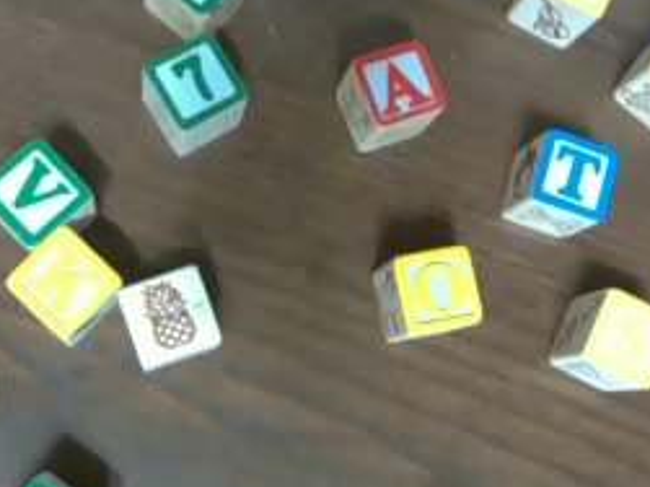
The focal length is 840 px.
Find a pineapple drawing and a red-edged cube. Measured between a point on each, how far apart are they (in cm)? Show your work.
Pineapple drawing: at (161, 301), depth ≈ 29.9 cm
Red-edged cube: at (392, 99), depth ≈ 31.8 cm
Gap in the image plane ≈ 11.5 cm
Depth gap = 31.8 − 29.9 = 1.9 cm
Total distance = √(gap in the image plane² + depth gap²) = √(11.5² + 1.9²) = 11.7 cm
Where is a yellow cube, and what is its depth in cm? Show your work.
Pixel: (63, 283)
Edges: (33, 251), (98, 317)
Size in pixels = √((98 − 33)² + (317 − 251)²) = 93 px
Physical size ≈ 3.3 cm
Distance = focal length × physical size / size in pixels = 840 × 3.3 / 93 = 29.8 cm
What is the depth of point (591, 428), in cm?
34.2
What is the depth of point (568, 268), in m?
0.349
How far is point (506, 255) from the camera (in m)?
0.347
